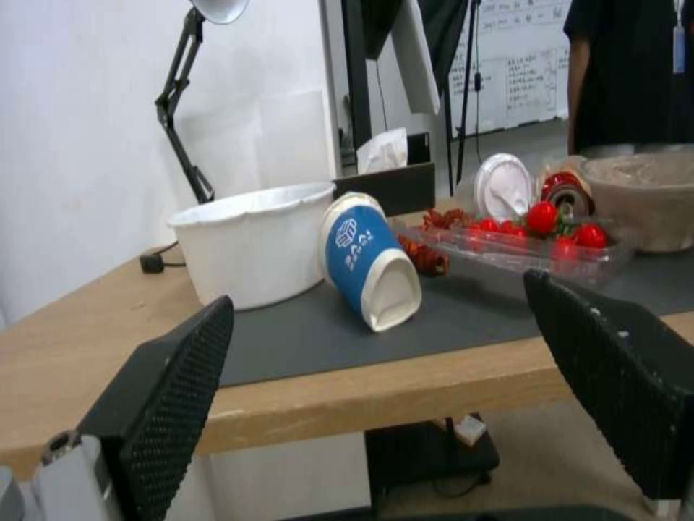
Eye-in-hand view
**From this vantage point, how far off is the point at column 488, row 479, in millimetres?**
1142 millimetres.

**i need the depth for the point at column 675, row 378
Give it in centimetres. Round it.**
7 centimetres.

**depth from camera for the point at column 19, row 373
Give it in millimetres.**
366 millimetres.

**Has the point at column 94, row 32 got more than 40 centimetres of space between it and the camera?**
Yes.

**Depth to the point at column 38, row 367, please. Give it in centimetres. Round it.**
37 centimetres.

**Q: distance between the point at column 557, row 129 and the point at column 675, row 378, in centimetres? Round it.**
334 centimetres.

